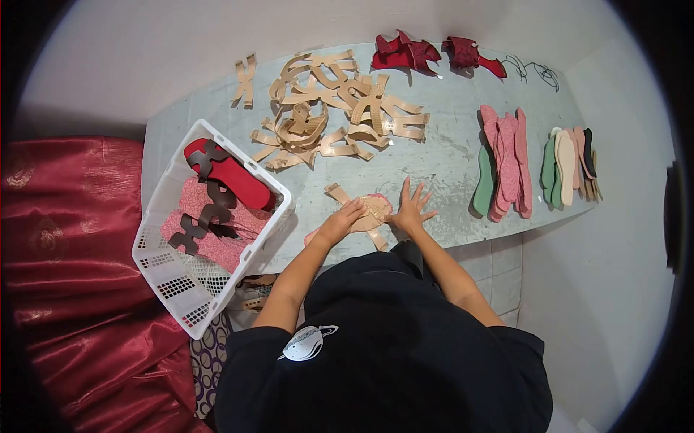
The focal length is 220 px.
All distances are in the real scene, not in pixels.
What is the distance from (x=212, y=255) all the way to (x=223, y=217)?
0.11 meters

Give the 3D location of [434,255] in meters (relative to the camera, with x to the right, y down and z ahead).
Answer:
(0.176, 0.072, 0.391)

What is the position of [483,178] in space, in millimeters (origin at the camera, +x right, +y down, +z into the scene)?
(407, -110, 533)

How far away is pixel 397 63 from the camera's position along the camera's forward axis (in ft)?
1.77

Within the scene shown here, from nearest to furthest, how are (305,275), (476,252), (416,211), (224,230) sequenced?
(305,275), (416,211), (224,230), (476,252)

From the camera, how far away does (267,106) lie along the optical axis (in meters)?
0.59

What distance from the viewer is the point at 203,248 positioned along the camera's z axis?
18.09 inches

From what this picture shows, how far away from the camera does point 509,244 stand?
123.5cm

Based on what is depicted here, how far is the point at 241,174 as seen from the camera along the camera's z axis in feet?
1.47

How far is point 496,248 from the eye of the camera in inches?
48.88

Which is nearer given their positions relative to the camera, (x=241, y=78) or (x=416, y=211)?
(x=416, y=211)

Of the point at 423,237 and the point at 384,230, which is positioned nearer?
the point at 423,237

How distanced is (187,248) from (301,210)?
31.4 cm

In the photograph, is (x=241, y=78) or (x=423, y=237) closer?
(x=423, y=237)

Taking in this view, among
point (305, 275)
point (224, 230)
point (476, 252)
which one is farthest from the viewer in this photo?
point (476, 252)

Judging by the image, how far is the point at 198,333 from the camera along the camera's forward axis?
0.43 m

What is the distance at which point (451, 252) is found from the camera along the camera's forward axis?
1.31 m

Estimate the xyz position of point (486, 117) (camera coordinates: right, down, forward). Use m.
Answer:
(0.433, -0.296, 0.510)

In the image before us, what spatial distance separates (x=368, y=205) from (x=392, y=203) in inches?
2.54

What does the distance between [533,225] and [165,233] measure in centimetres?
104.7

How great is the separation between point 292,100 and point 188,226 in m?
0.43

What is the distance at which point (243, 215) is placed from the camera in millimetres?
490

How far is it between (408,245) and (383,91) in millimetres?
421
